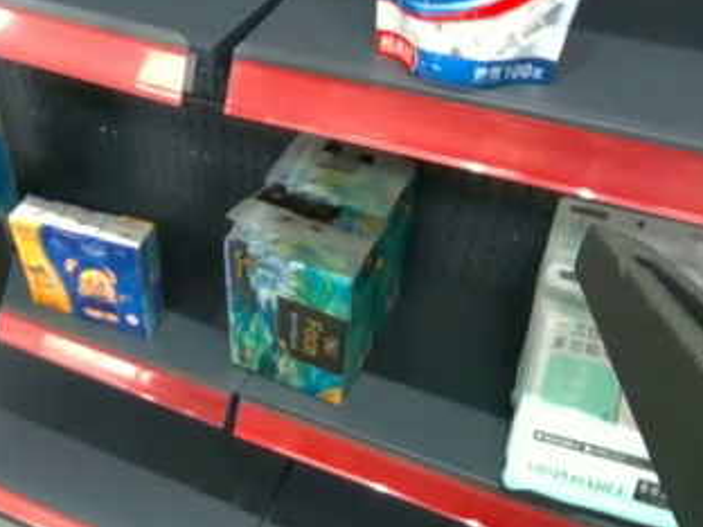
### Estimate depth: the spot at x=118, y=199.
About 0.99 meters.

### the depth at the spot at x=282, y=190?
About 0.73 meters.

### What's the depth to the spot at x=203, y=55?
About 0.51 meters.

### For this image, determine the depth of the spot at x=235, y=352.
About 0.78 meters.

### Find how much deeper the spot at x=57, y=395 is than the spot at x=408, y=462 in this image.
About 0.41 meters.

